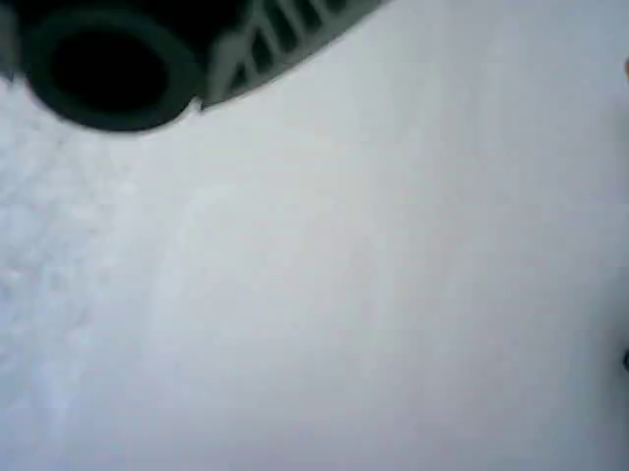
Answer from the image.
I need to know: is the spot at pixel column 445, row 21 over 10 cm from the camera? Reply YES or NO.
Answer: YES.
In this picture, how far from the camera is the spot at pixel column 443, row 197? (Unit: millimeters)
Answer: About 238 mm.
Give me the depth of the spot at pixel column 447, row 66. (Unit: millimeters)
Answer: About 226 mm.
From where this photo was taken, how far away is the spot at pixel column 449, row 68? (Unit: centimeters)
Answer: About 22.6 cm.
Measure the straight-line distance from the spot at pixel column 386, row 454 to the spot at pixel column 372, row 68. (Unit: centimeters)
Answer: About 22.1 cm.
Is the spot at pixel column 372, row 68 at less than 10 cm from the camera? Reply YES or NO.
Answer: NO.
